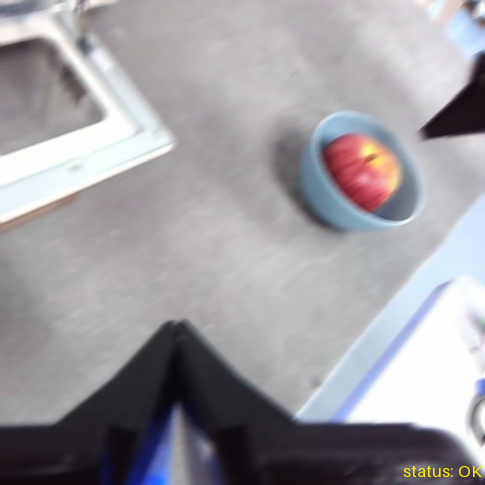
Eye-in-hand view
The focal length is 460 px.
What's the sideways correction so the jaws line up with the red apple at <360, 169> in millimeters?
right: 165

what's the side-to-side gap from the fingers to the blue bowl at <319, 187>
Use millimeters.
right: 128

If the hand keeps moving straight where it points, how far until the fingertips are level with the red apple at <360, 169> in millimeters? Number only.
307

